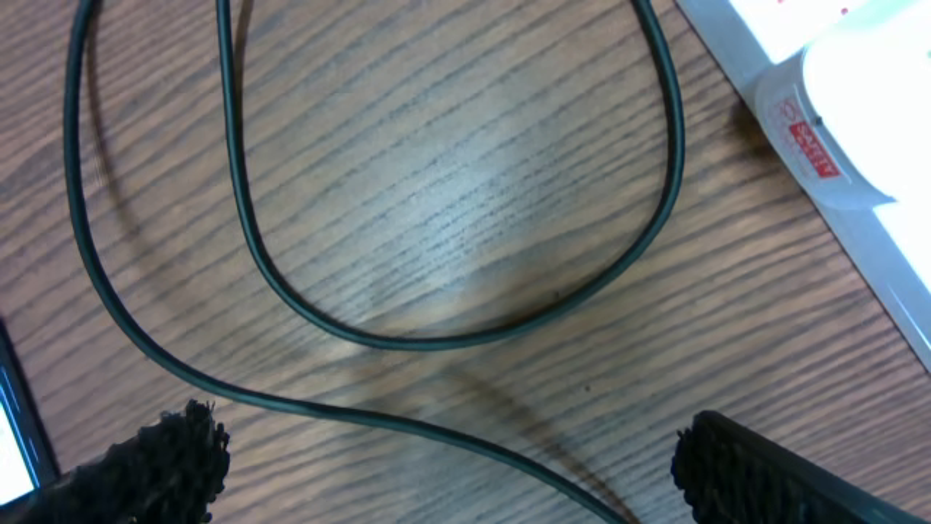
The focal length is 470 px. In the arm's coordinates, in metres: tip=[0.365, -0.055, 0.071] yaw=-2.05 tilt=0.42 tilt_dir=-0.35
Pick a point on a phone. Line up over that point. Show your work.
Phone: at (26, 457)
Spot straight below the gripper: (473, 351)
Gap right in the picture ≈ -0.171 m
Gap up in the picture ≈ -0.044 m
Picture right, in the arm's axes = (cos(yaw), sin(yaw)) = (cos(-2.05), sin(-2.05)) = (-0.461, -0.887)
Picture up, in the arm's axes = (-sin(yaw), cos(yaw)) = (0.887, -0.461)
Move = gap right × picture right + gap up × picture up = -0.171 × (-0.461, -0.887) + (-0.044) × (0.887, -0.461) = (0.040, 0.172) m
New position = tip + move = (0.365, -0.055) + (0.040, 0.172) = (0.405, 0.117) m
Length of the move = √(0.040² + 0.172²) = 0.177 m
Lined up to begin with (within 0.02 m)? 0.177 ≥ 0.02, so no
